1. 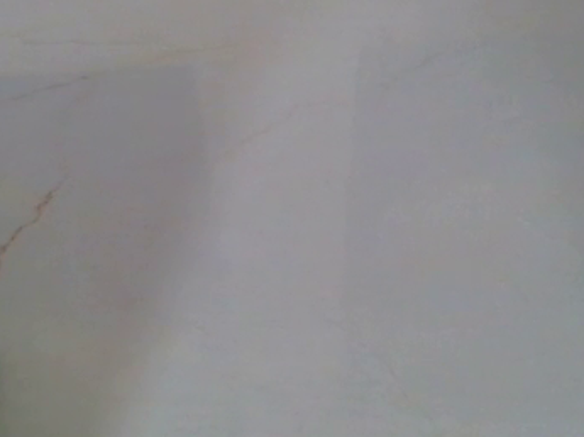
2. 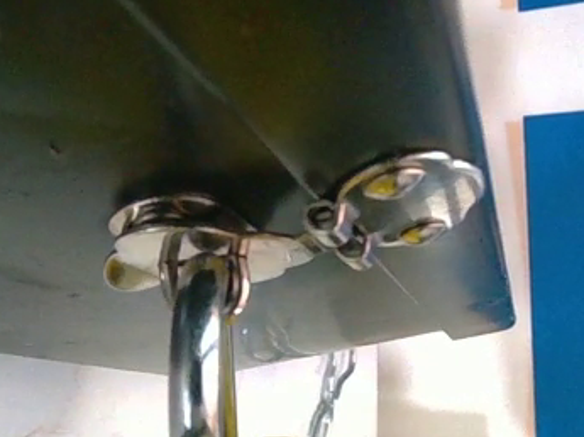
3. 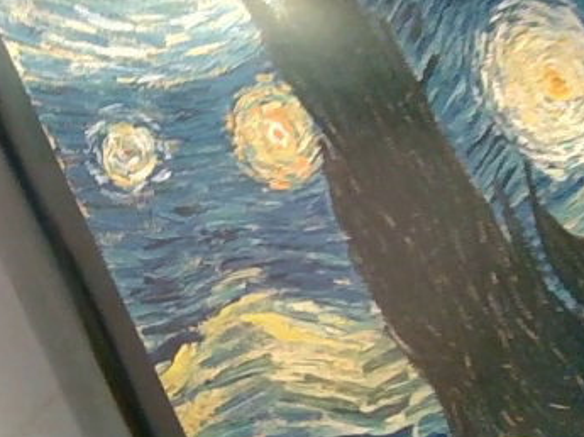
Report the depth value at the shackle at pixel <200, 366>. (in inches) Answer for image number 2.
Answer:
Around 3 inches.
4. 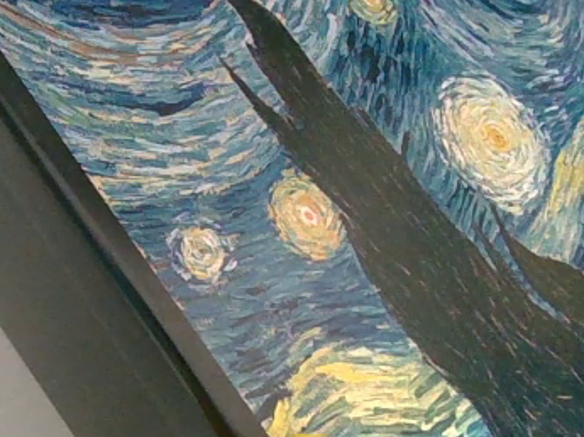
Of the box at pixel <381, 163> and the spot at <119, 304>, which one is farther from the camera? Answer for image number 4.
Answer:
It would be the box at pixel <381, 163>.
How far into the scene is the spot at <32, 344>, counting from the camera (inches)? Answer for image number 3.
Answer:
It's about 6 inches away.
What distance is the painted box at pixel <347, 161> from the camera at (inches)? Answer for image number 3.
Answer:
Looks like 4 inches.
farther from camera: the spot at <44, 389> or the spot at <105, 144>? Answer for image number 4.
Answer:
the spot at <44, 389>
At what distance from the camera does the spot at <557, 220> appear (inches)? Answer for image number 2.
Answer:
About 26 inches.
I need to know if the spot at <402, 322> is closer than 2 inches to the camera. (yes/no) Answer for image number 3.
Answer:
No.
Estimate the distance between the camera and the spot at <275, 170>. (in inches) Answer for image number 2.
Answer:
It's about 3 inches away.
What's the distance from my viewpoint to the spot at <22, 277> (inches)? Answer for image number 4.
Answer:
Estimated at 5 inches.
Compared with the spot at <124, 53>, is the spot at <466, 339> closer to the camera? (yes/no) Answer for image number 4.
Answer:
No.
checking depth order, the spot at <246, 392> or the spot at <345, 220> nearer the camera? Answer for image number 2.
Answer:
That would be the spot at <345, 220>.
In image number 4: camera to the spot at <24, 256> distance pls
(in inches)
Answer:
4 inches or so.
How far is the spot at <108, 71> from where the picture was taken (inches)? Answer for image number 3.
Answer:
It's about 4 inches away.
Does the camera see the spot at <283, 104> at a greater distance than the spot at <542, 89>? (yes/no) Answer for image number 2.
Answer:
No.
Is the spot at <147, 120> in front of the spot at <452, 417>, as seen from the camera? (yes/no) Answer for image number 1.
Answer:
No.
